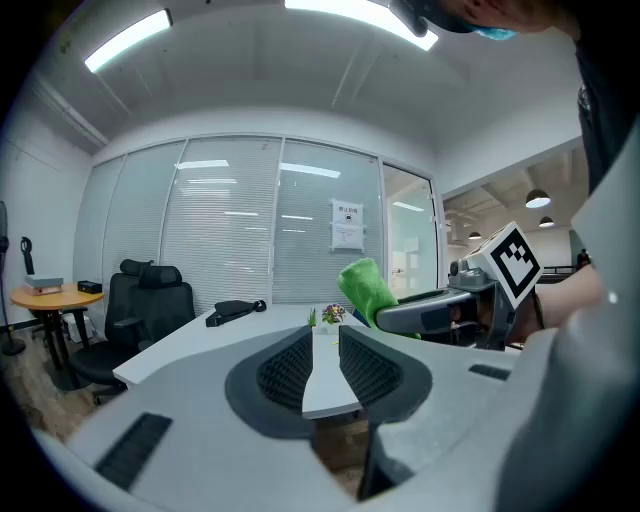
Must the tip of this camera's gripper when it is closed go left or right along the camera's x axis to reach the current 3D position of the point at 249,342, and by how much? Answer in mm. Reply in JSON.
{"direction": "left", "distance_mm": 51}

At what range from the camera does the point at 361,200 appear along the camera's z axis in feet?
4.798

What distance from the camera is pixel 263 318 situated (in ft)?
2.859

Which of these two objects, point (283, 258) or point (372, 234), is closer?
point (283, 258)

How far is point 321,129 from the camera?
4.621 feet

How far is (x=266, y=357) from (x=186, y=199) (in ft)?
5.463

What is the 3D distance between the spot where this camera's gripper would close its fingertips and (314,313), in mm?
655

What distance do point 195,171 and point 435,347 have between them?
1.841 metres

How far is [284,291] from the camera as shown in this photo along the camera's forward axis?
1249 millimetres

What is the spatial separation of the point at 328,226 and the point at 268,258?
603mm

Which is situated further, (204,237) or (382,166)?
(382,166)

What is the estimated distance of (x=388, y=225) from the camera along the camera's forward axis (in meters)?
1.508

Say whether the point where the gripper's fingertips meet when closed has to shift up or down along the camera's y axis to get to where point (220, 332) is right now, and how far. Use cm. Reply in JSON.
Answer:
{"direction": "down", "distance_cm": 33.7}

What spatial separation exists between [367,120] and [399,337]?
2421 millimetres

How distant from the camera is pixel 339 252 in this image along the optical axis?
1378 millimetres

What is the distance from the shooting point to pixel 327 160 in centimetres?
140.2

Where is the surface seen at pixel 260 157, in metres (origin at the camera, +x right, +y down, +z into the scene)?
(-0.589, -0.925, 1.249)

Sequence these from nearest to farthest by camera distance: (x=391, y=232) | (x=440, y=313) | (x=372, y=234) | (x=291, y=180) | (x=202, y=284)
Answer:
1. (x=440, y=313)
2. (x=202, y=284)
3. (x=291, y=180)
4. (x=372, y=234)
5. (x=391, y=232)

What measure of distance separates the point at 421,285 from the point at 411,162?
5.425 feet

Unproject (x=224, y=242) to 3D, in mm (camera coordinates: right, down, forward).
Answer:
(-819, -93, 1141)

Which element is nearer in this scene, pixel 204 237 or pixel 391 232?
pixel 204 237

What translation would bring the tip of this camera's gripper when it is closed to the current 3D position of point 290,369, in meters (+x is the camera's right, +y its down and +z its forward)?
(-0.028, 0.020, -0.030)

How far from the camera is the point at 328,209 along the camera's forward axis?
1376 mm

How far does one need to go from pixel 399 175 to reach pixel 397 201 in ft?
1.281

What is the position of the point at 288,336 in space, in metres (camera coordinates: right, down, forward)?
(-0.022, 0.056, 0.092)

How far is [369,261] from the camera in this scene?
0.576 feet

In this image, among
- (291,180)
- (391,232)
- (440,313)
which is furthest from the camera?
(391,232)
